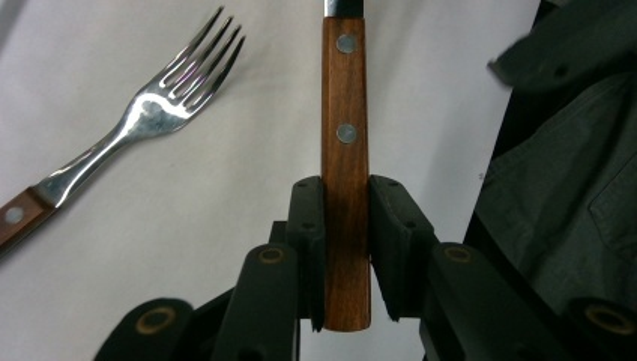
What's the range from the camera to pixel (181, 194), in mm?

approximately 143 mm

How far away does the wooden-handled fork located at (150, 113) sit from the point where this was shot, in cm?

approximately 14.1 cm

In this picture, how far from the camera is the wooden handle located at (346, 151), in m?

approximately 0.090 m

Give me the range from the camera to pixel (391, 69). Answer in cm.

approximately 16.1 cm

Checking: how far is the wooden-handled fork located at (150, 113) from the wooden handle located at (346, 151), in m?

approximately 0.098 m

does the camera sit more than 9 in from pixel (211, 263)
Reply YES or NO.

NO

